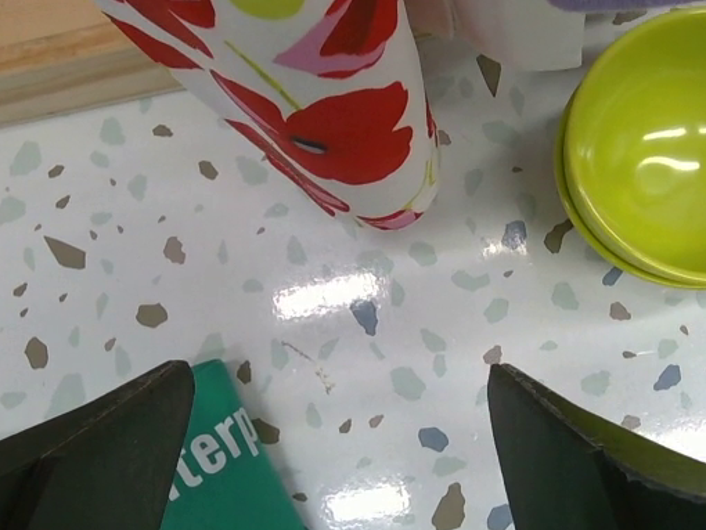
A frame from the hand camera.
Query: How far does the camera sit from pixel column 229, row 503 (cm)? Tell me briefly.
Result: Estimated at 24.5 centimeters.
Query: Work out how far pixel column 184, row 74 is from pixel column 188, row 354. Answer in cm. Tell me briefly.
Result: approx 18.3 centimeters
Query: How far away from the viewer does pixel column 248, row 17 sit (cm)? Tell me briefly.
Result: Somewhere near 9.6 centimeters.
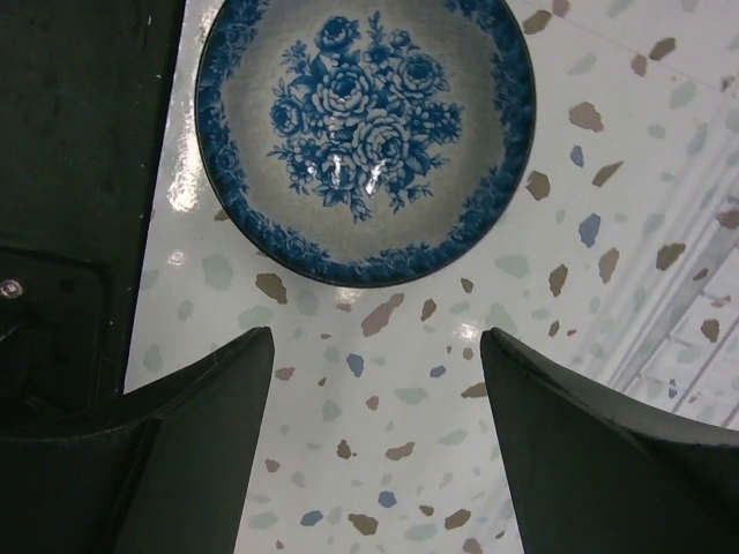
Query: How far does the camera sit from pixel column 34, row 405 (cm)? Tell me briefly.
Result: Estimated at 21.5 centimeters.
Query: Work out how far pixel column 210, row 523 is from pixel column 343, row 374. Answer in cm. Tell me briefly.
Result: approx 16.2 centimeters
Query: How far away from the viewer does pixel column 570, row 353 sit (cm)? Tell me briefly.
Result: Somewhere near 27.9 centimeters.
